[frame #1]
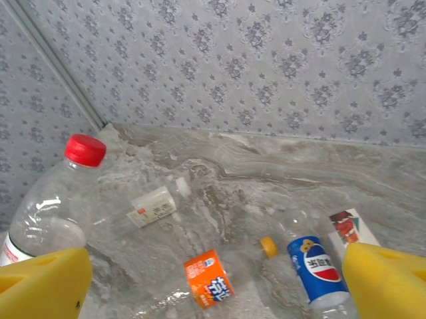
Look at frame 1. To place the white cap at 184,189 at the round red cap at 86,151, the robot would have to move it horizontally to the left in the image.
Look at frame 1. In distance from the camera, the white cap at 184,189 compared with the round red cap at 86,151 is farther.
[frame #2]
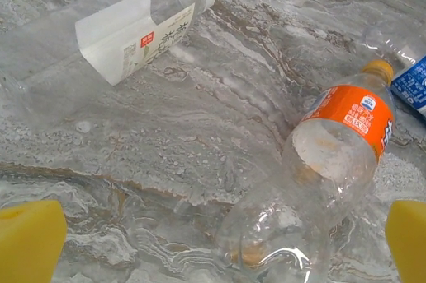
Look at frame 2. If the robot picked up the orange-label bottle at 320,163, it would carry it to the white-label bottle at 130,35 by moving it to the left in the frame.
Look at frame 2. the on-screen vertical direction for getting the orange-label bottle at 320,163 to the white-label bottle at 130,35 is up
